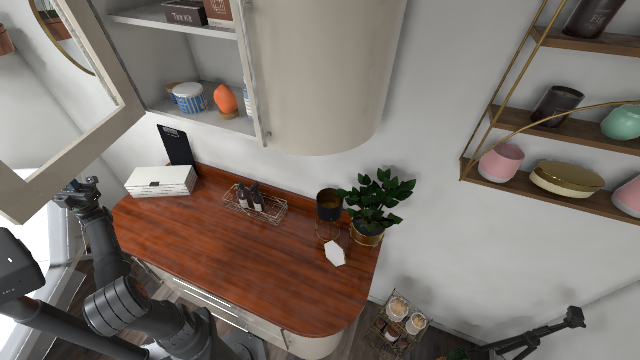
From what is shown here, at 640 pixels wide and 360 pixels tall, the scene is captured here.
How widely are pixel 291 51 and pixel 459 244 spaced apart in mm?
1142

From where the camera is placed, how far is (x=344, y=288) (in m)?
1.12

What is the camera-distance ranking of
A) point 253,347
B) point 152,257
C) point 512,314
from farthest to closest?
1. point 253,347
2. point 512,314
3. point 152,257

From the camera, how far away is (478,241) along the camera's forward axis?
112.9 cm

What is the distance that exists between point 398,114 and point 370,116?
18.9cm

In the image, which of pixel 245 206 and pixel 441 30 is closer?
pixel 441 30

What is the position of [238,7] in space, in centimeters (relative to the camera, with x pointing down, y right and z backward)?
(-34.0, -16.1, -48.6)

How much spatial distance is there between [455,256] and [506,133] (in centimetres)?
72.0

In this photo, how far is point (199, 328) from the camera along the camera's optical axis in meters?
0.97

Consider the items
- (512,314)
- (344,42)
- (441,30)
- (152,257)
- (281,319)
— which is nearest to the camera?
(344,42)

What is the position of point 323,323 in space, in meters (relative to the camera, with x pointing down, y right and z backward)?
(0.594, 0.014, -1.022)

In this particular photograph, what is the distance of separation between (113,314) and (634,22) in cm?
129.8

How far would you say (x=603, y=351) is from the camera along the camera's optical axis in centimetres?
99.6

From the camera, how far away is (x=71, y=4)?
0.64m

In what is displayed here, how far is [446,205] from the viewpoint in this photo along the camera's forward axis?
106.4 centimetres

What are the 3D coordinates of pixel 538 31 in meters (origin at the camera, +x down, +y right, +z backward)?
(-0.336, 0.494, -0.557)

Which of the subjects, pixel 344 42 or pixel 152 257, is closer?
pixel 344 42

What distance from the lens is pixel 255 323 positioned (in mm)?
1380

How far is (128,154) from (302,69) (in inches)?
77.85

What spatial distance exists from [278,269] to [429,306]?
115.7 centimetres

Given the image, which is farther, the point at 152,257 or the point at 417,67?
the point at 152,257

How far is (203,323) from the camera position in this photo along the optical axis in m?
1.00

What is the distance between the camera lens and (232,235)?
131.3 centimetres
